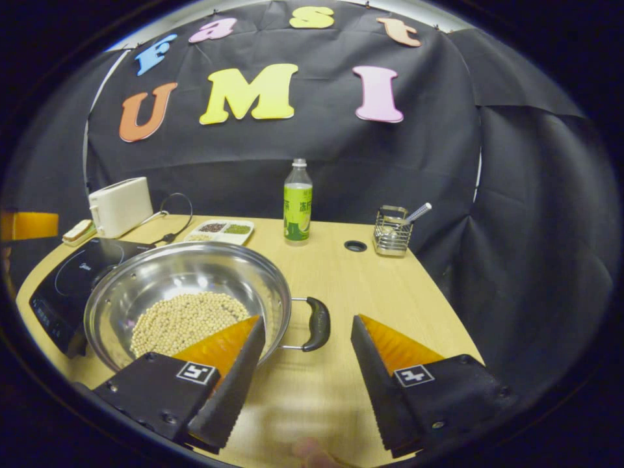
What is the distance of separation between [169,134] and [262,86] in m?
0.413

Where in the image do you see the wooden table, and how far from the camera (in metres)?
(385, 305), 0.307 metres

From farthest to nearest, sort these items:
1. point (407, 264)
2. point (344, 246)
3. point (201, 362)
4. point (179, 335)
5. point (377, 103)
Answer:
1. point (377, 103)
2. point (344, 246)
3. point (407, 264)
4. point (179, 335)
5. point (201, 362)

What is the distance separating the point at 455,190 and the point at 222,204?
91.1 centimetres

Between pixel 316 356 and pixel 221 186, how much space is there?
0.692 m

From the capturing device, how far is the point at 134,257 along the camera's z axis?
0.832ft

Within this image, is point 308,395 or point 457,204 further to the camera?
point 457,204

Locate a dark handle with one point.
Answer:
(317, 323)

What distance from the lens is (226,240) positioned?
0.459 m

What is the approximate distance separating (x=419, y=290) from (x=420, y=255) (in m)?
0.541

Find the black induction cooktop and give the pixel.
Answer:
(70, 279)

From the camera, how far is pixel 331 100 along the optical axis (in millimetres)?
583

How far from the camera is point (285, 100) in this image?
0.592 meters

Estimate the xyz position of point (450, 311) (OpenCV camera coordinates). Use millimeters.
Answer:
(240, 149, 283)

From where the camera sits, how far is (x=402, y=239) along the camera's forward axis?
1.450 feet

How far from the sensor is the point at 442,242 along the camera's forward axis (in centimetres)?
78.1

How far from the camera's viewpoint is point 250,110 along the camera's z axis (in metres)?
0.605

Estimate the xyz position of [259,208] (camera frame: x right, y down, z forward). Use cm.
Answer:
(-19.1, -10.6, 73.7)

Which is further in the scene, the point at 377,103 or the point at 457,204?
the point at 457,204

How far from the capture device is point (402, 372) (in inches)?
2.54

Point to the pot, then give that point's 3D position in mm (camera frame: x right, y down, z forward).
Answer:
(187,296), at (-200, 114, 281)
